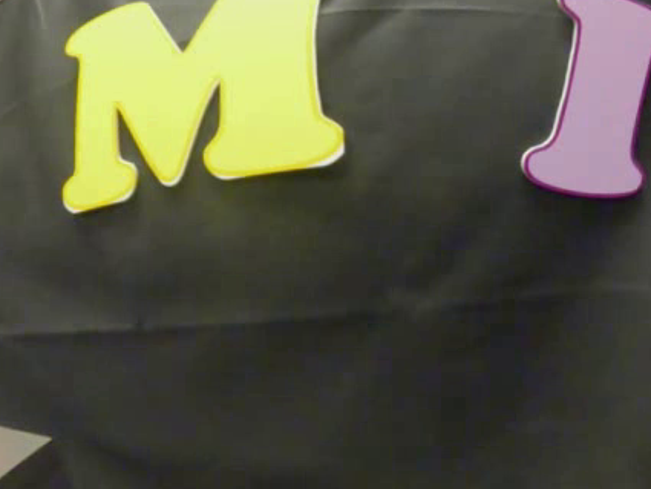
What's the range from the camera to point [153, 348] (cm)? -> I'd estimate 60.0 centimetres.
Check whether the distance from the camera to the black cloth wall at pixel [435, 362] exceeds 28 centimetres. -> Yes.
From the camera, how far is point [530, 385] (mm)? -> I'd estimate 531 millimetres.
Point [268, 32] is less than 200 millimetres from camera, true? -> No.
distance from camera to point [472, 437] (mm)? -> Somewhere near 554 millimetres.
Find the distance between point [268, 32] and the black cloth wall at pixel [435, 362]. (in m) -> Roughly 0.474 metres.
